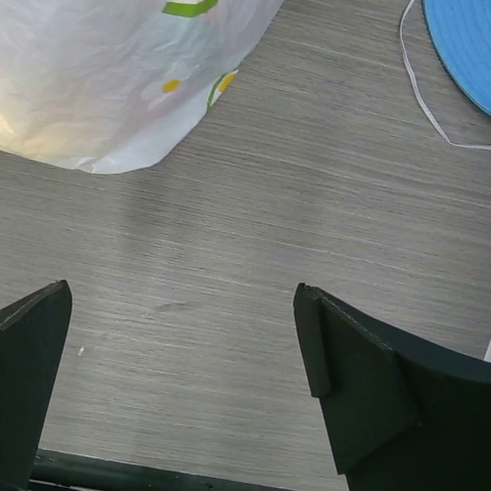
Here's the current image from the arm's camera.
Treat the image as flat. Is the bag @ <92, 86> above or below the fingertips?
Above
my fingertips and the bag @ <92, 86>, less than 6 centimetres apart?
Nope
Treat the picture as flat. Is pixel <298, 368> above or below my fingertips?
Below
